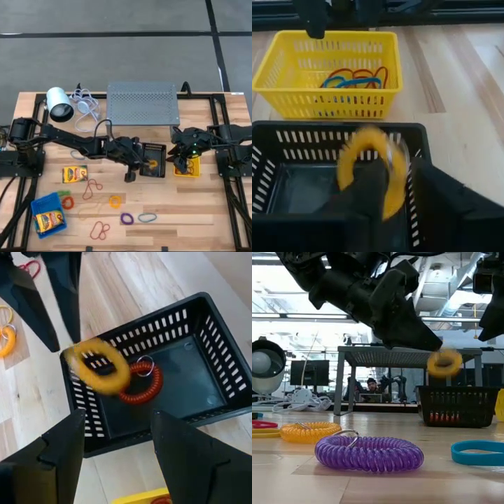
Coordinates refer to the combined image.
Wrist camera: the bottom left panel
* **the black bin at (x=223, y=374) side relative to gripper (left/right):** right
